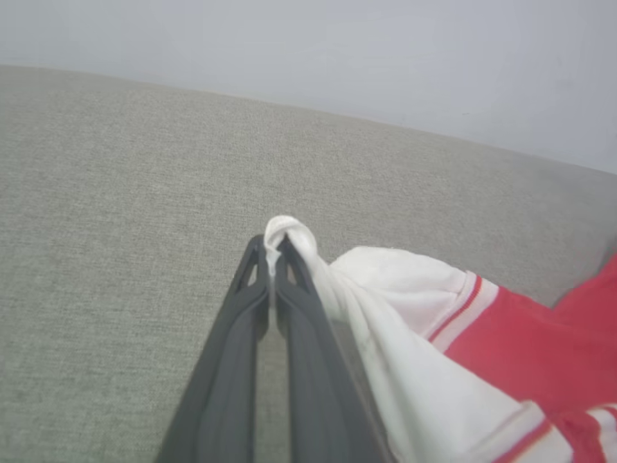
How far is the pale wall near x=389, y=58 from me, looking through this camera? Give it in centimetres. Roughly is fine. Reply in plain English.
The pale wall near x=389, y=58 is at a depth of 50 centimeters.
How far into the scene is point x=335, y=17, counting from the camera? Give it in centimetres. Roughly is fine. Reply in plain English.
Along the camera's viewing axis, point x=335, y=17 is 45 centimeters out.
From where this photo was taken, how far away is point x=17, y=415? Give it in centimetres. Roughly is fine. Reply in plain English.
Relative to the camera, point x=17, y=415 sits at a depth of 11 centimeters.
Point x=24, y=224 — depth? Give it in centimetres. Roughly is fine. Reply in plain English.
The estimated depth of point x=24, y=224 from the camera is 17 centimeters.
Where along the depth axis is point x=538, y=300, counting from the camera? Give it in centimetres. Roughly is fine. Reply in plain English.
Seen from the camera, point x=538, y=300 lies at a depth of 23 centimeters.
camera to point x=317, y=173 distance pls
Give it in centimetres. Roughly is fine. Reply in plain English.
The camera is separated from point x=317, y=173 by 27 centimeters.
Say which is more distant from the camera: point x=158, y=177 or point x=608, y=58. Reply in plain English.
Ranking point x=158, y=177 and point x=608, y=58 by depth, the farther comes out as point x=608, y=58.
